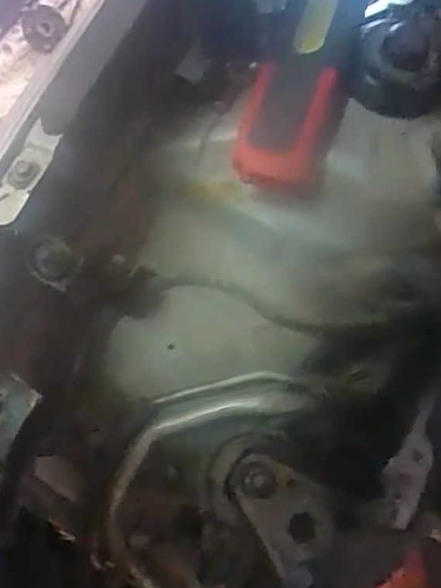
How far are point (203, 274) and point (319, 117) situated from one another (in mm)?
173

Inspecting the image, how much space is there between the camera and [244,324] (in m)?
0.53

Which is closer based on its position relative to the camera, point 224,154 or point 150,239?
point 224,154

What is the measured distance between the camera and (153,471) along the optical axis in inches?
20.61

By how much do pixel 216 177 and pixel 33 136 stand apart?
14.0 cm

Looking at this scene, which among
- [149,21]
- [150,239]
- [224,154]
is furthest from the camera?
[150,239]

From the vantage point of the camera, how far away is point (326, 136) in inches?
15.65

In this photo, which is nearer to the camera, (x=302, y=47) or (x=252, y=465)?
(x=302, y=47)

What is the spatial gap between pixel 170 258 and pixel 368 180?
177mm

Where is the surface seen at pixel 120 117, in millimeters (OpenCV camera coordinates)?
(-75, -132, 426)

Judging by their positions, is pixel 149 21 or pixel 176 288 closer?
pixel 149 21

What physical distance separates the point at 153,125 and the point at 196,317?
17.2 centimetres

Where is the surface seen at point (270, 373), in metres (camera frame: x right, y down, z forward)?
(0.045, 0.072, 0.511)

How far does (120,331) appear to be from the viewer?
0.51m

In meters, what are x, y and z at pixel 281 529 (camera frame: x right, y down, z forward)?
(0.043, 0.167, 0.401)

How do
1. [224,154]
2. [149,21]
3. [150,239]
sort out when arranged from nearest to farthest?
[149,21] → [224,154] → [150,239]

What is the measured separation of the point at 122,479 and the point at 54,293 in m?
0.20

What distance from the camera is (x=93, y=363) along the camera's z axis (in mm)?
472

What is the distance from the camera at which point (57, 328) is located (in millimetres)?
432

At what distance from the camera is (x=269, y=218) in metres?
0.45

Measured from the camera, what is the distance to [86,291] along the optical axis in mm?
440

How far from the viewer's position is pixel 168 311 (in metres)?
0.51

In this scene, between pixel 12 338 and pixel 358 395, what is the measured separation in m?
0.34
